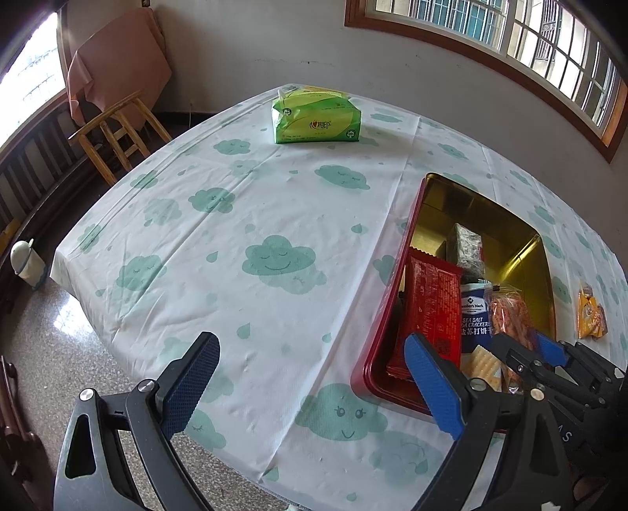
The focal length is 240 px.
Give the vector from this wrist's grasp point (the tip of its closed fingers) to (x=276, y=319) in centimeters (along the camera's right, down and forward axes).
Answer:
(-2.9, 0.7, 6.1)

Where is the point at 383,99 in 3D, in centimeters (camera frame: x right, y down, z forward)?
(35.8, -84.5, 96.6)

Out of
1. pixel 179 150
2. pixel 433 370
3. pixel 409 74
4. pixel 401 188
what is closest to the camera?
pixel 433 370

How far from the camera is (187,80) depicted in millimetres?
1314

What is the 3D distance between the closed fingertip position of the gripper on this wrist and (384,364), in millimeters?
56

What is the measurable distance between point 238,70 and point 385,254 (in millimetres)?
1662

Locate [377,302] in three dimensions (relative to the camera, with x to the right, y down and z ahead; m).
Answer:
(0.056, 0.030, 0.203)

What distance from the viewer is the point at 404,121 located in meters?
0.429

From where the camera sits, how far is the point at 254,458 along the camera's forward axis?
0.130 m

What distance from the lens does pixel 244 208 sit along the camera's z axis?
0.258m

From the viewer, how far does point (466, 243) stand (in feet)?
0.678

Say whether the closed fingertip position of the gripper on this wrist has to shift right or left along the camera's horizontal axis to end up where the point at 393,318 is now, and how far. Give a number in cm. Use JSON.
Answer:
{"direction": "right", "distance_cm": 5.6}

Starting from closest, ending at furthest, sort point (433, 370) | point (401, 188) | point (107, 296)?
1. point (433, 370)
2. point (107, 296)
3. point (401, 188)

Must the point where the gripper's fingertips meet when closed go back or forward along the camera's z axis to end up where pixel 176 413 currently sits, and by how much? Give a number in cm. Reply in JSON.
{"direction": "back", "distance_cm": 6.6}

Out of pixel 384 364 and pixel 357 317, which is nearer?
pixel 384 364

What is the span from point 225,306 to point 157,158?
325 millimetres

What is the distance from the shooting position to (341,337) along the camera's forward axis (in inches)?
7.28

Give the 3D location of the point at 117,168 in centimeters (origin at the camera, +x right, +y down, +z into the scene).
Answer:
(-136.0, -68.6, 117.2)

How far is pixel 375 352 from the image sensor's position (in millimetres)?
131

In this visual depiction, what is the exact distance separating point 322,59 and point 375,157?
110.5 cm

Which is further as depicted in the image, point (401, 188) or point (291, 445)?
point (401, 188)

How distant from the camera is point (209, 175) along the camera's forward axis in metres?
0.293

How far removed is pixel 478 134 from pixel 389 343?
48.56 inches

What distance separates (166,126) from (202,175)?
2.198m

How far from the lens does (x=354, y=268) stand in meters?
0.220

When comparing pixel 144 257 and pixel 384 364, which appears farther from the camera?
pixel 144 257
